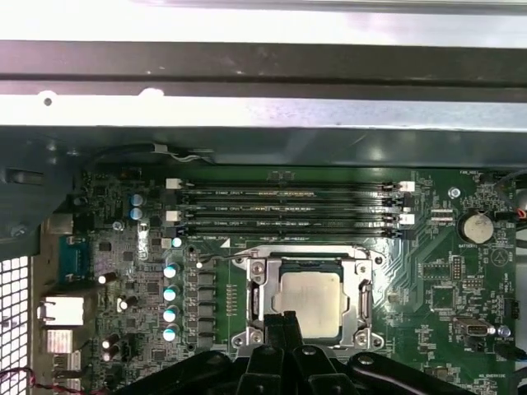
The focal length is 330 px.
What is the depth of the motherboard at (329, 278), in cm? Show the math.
True span ~ 30.3 cm
Endpoints: (61, 274), (514, 282)
Apparent span = sqrt((514 - 61)**2 + (282 - 274)**2) = 453 px
Depth = focal length * true span / apparent span = 330 * 30.3 / 453 = 22.1 cm
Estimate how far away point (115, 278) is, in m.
0.22
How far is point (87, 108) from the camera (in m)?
0.07
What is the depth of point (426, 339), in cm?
22.1
